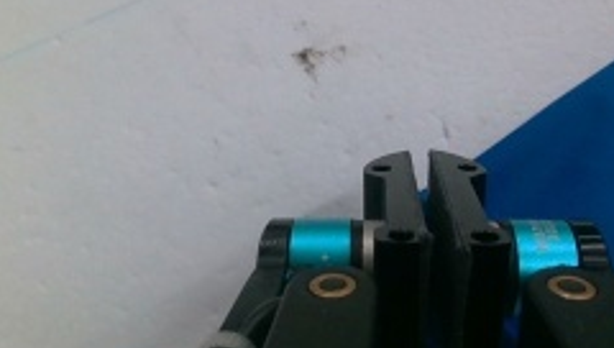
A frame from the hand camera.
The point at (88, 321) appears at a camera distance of 11.0 centimetres.
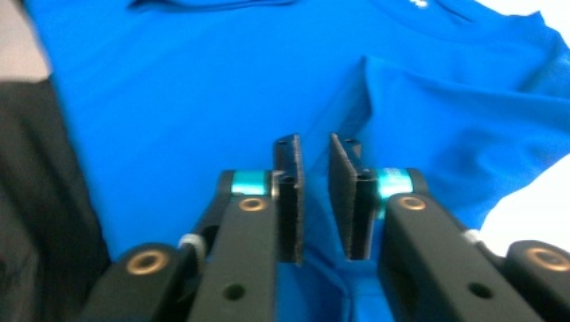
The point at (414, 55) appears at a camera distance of 16.9 centimetres.
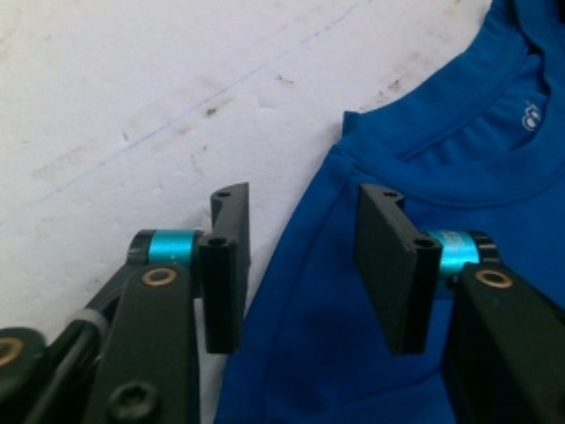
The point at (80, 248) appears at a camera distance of 10.4 centimetres.
